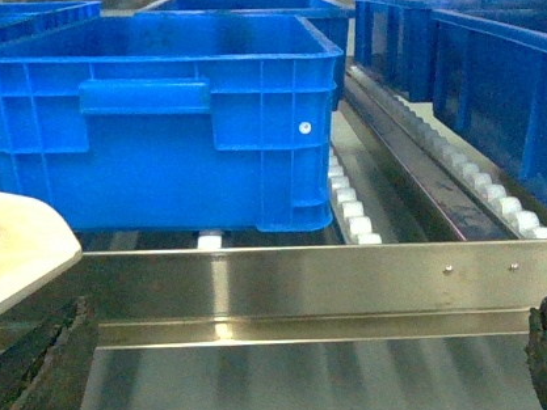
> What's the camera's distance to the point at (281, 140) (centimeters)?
44.8 cm
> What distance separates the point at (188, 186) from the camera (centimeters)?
46.4 cm
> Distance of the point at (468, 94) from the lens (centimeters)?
73.7 cm
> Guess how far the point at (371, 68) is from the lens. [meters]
1.133 m
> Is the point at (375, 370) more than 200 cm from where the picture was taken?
no
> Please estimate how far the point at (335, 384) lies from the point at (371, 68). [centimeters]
67.7 cm
